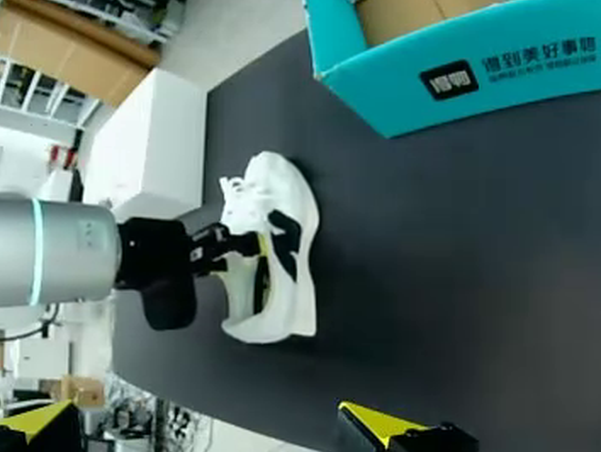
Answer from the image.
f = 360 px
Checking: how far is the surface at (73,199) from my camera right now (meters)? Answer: 1.60
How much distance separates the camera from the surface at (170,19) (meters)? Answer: 3.01
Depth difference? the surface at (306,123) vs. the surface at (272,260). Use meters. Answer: 0.12
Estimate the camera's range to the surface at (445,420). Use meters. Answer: 0.33
